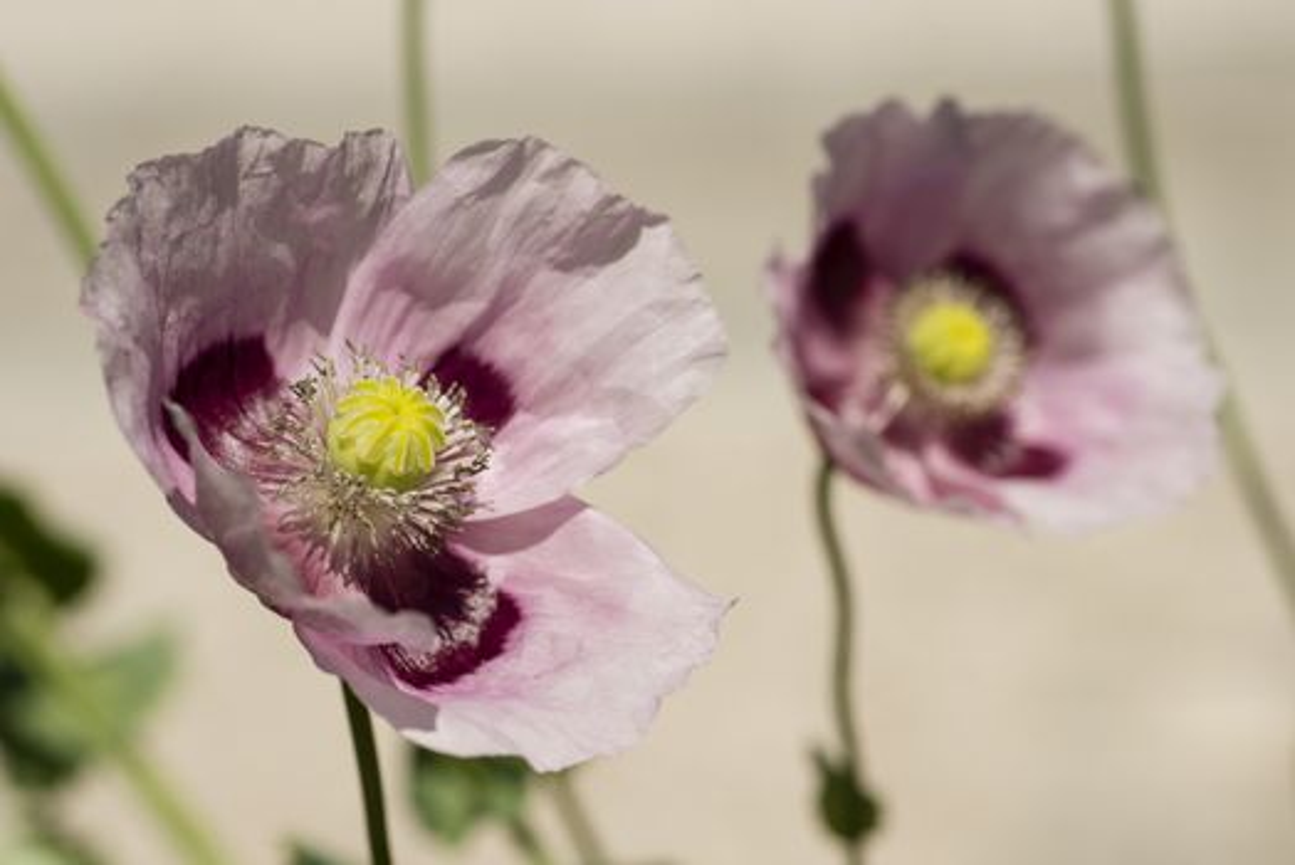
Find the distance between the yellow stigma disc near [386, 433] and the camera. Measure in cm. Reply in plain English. By my estimate, the yellow stigma disc near [386, 433] is 52.1 cm from the camera.
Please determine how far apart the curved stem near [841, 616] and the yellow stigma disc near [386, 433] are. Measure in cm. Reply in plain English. Going straight from the curved stem near [841, 616] to the yellow stigma disc near [386, 433] covers 9.1 cm.
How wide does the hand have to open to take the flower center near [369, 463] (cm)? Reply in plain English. The real-world width of the flower center near [369, 463] is close to 3.4 cm.
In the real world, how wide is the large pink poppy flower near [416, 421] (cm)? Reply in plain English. For the large pink poppy flower near [416, 421], the width is 9.7 cm.
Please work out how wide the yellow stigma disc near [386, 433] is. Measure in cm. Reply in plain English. For the yellow stigma disc near [386, 433], the width is 1.5 cm.
